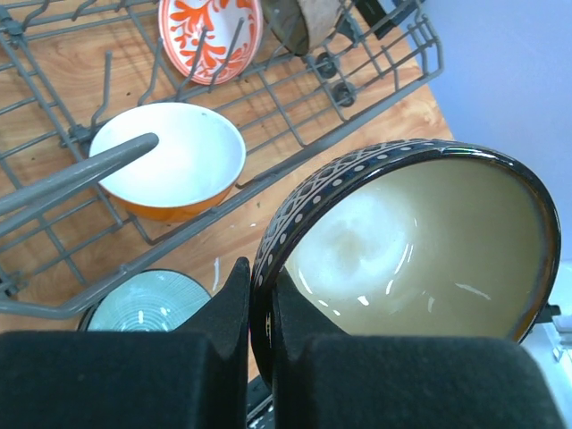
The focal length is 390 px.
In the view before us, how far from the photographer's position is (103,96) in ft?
1.194

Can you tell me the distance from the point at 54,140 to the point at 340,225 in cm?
29.1

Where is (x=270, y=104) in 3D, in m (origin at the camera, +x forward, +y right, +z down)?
(0.488, -0.021, -0.139)

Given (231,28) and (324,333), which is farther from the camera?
(231,28)

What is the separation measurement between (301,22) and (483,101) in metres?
0.476

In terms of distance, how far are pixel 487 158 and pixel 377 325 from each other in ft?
0.269

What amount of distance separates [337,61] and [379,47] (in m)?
0.171

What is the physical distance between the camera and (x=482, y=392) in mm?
32

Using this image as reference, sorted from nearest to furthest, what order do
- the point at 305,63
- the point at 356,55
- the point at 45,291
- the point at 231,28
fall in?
the point at 45,291
the point at 231,28
the point at 305,63
the point at 356,55

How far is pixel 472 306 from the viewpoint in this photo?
16.1 centimetres

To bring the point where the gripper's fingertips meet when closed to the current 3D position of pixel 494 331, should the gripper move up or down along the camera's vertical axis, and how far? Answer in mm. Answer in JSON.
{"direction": "down", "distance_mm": 26}

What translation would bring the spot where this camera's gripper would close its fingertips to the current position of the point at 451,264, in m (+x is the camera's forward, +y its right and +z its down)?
(0.013, 0.078, 0.000)

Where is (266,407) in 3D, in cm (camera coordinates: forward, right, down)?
(36.7, -1.9, 18.5)

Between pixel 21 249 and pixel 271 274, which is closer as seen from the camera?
pixel 271 274

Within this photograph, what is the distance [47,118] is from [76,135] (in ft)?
0.164

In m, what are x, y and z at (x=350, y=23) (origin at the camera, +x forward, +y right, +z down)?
(0.493, 0.081, -0.241)

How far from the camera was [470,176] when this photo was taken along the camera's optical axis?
137mm

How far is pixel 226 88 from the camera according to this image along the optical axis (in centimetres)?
45.3

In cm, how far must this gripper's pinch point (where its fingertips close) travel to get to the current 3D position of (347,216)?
4.1

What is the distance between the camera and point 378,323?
166 millimetres

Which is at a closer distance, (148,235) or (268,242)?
(268,242)

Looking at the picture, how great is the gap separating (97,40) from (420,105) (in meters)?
0.529

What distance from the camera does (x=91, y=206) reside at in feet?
1.098

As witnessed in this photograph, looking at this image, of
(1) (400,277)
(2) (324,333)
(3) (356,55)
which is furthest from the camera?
(3) (356,55)

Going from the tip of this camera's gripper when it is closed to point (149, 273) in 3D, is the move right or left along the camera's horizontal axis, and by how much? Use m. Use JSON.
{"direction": "left", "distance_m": 0.090}

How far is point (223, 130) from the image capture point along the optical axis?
32.2 cm

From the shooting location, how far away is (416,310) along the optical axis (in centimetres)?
16.6
